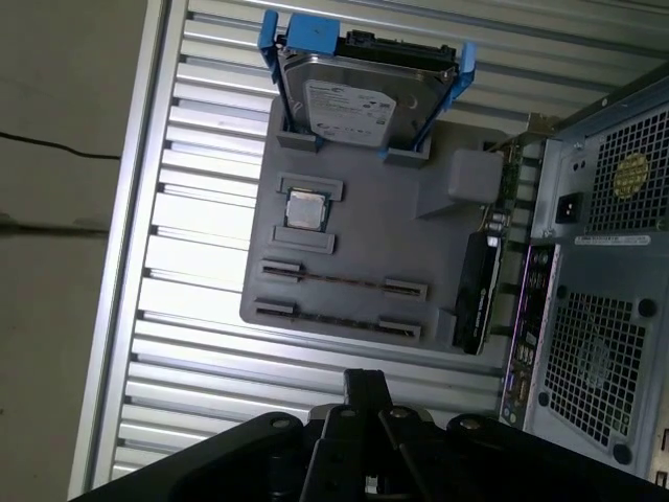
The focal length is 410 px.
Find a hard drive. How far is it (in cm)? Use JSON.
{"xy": [363, 89], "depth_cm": 25.1}
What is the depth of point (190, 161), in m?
0.375
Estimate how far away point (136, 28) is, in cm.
117.3
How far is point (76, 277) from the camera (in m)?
1.189
